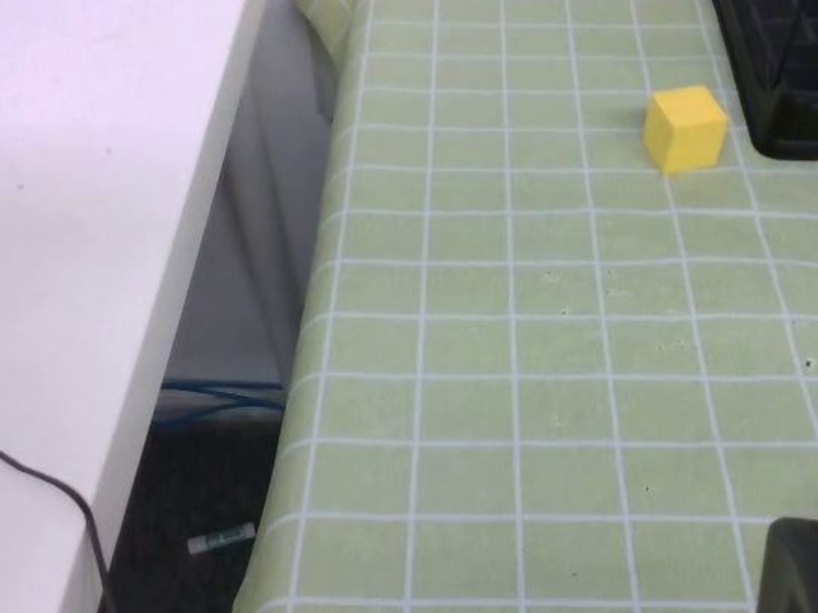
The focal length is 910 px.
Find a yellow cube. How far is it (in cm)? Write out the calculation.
Position in the image: (685, 132)
Edges: (644, 136), (728, 122)
Size in pixels = √((728 − 644)² + (136 − 122)²) = 85 px
Physical size ≈ 5.4 cm
Distance = focal length × physical size / size in pixels = 910 × 5.4 / 85 = 57.8 cm
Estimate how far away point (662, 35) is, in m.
0.695
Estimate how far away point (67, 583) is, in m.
0.360
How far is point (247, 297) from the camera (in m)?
1.229
